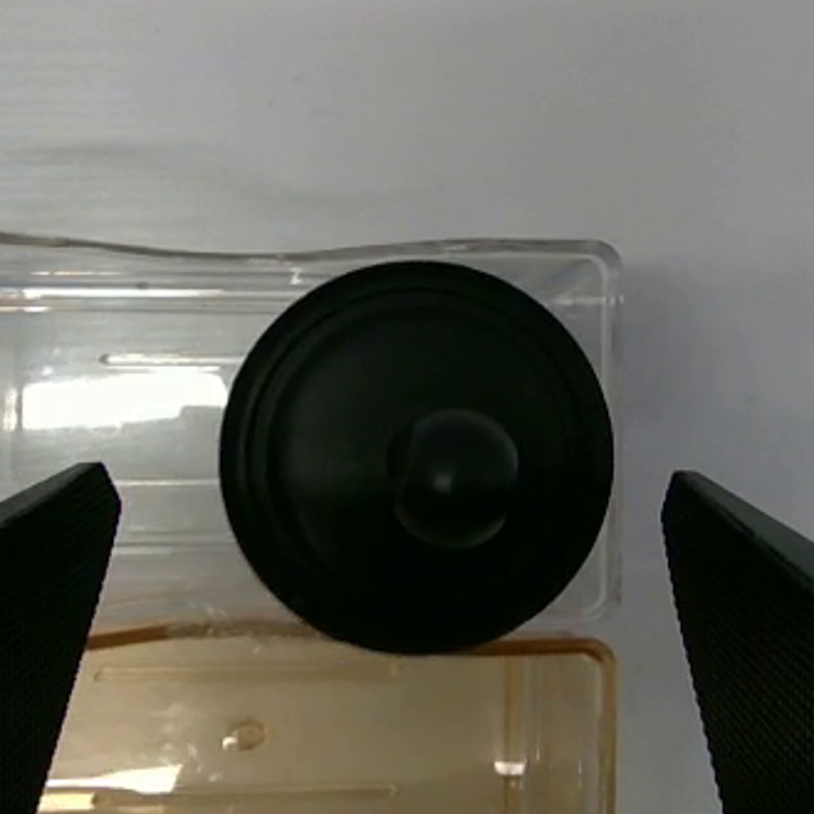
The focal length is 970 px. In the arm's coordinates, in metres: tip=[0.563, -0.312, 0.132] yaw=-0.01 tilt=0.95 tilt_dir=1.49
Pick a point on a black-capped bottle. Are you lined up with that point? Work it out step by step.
Black-capped bottle: pixel (414, 456)
Going straight down, the gripper lands at: (383, 484)
Error right in the picture ≈ 0.001 m
Error up in the picture ≈ 0.006 m
Picture right, in the arm's axes = (cos(yaw), sin(yaw)) = (cos(-0.01), sin(-0.01)) = (1.000, -0.010)
Picture up, in the arm's axes = (-sin(yaw), cos(yaw)) = (0.010, 1.000)
Move = error right × picture right + error up × picture up = 0.001 × (1.000, -0.010) + 0.006 × (0.010, 1.000) = (0.001, 0.006) m
Goal = tip + move = (0.563, -0.312) + (0.001, 0.006) = (0.564, -0.306) m
Distance to move = √(0.001² + 0.006²) = 0.006 m
Lined up (within 0.02 m)? 0.006 < 0.02, so yes
